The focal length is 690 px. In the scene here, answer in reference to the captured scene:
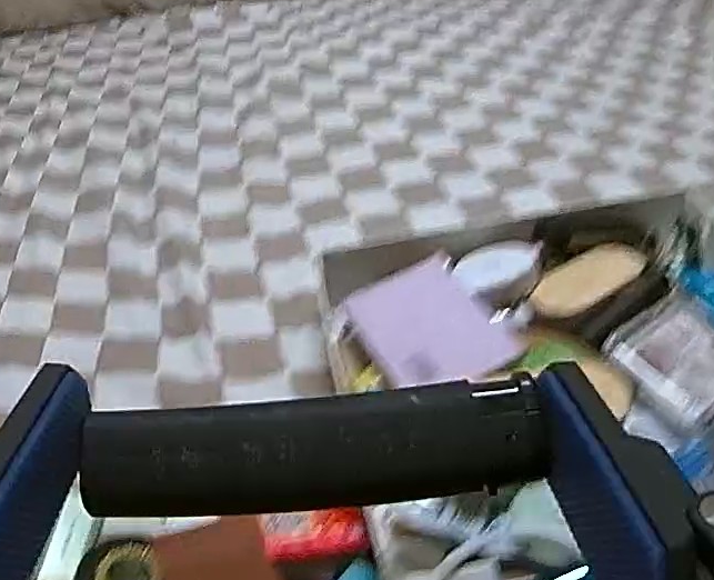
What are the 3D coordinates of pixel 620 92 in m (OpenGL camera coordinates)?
(0.284, 0.201, -0.667)

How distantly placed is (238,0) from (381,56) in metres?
0.334

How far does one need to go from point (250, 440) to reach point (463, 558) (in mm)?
186

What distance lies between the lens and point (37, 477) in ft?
0.293

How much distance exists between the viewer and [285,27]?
861 mm

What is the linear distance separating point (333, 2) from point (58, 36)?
41.7 cm

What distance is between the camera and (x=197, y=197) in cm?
55.9

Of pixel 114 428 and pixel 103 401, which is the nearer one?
pixel 114 428

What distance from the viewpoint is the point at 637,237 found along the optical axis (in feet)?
1.394

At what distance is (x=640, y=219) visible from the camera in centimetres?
44.3

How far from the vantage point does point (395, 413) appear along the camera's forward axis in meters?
0.111

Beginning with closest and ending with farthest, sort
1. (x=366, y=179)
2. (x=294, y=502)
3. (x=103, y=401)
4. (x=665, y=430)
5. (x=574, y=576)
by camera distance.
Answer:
(x=294, y=502)
(x=574, y=576)
(x=665, y=430)
(x=103, y=401)
(x=366, y=179)

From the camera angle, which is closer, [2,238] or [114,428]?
[114,428]

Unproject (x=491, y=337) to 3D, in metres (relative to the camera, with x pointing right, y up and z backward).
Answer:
(0.069, -0.025, -0.346)

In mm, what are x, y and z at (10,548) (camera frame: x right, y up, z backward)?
(-44, -36, -78)

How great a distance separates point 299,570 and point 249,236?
0.289 meters

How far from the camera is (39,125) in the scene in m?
0.658

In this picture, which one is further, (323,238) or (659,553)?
(323,238)

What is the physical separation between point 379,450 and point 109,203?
50.0cm

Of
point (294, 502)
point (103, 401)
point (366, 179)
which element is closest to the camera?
point (294, 502)

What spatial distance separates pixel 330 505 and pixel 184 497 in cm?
2.4

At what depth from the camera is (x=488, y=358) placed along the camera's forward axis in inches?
13.21

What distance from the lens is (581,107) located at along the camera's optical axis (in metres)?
0.645
